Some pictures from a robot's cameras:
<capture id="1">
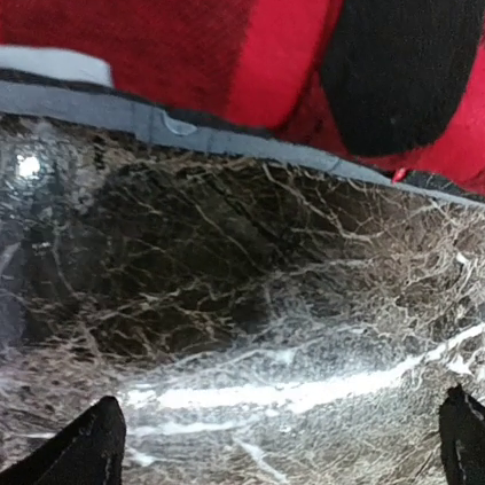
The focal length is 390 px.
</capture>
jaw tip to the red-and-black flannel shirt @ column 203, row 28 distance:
3.6 in
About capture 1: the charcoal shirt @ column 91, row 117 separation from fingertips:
4.4 in
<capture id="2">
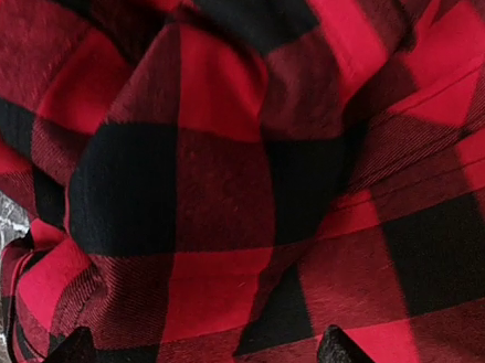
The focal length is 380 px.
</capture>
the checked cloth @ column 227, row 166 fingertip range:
2.2 in
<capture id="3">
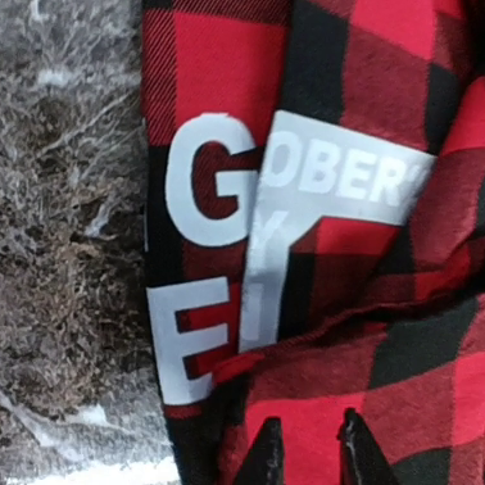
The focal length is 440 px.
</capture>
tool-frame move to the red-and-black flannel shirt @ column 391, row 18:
Right: 1.0 in / up: 3.4 in / forward: 3.4 in
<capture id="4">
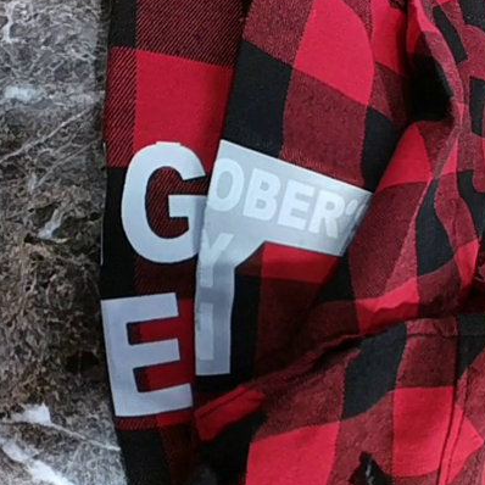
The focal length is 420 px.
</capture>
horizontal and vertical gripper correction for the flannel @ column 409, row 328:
Right: 1.8 in / up: 0.1 in
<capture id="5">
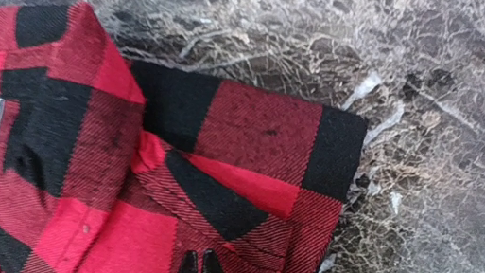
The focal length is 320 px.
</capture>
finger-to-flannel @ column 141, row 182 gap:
1.5 in
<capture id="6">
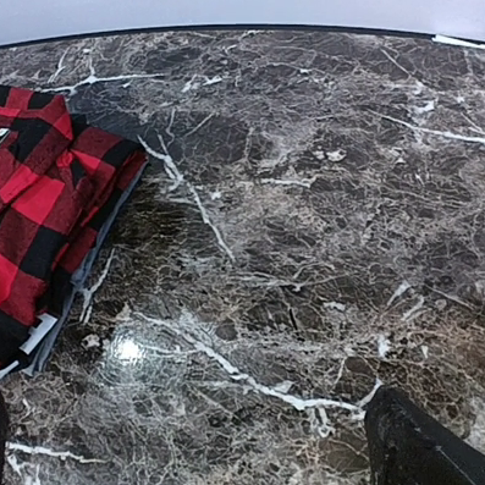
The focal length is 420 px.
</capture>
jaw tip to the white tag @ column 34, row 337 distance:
8.9 in
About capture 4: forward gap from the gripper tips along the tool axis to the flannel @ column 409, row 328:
2.5 in
